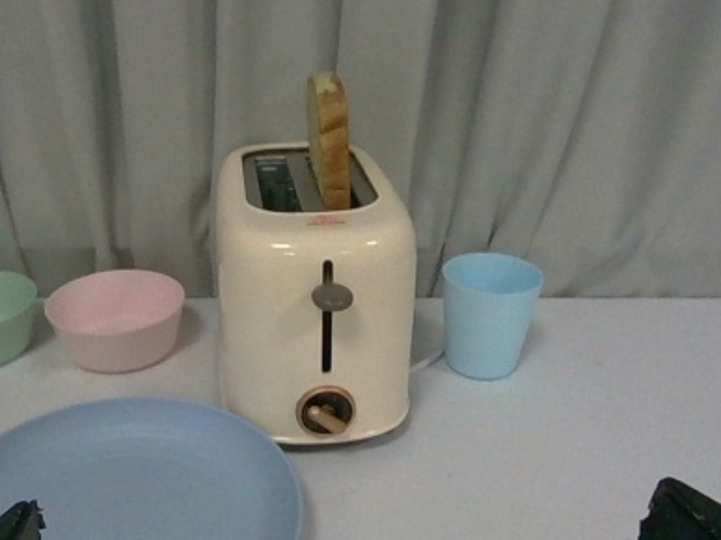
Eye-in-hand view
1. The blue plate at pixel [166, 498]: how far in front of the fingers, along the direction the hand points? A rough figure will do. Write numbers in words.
Two hundred eighty-five millimetres
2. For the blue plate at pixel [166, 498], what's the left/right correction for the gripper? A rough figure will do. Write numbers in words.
Sixty-four millimetres to the left
